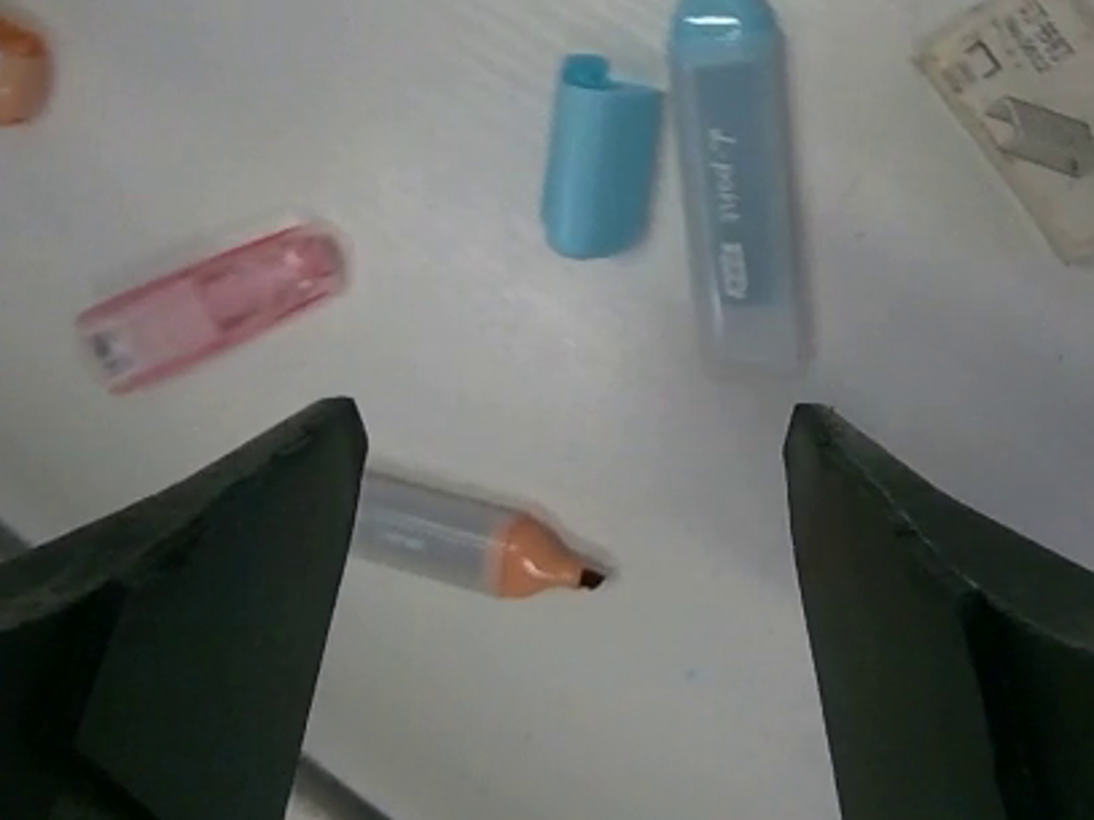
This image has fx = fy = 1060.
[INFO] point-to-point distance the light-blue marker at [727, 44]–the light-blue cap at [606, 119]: 3.1 cm.
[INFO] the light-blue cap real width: 2.4 cm.
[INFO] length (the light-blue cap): 4.1 cm.
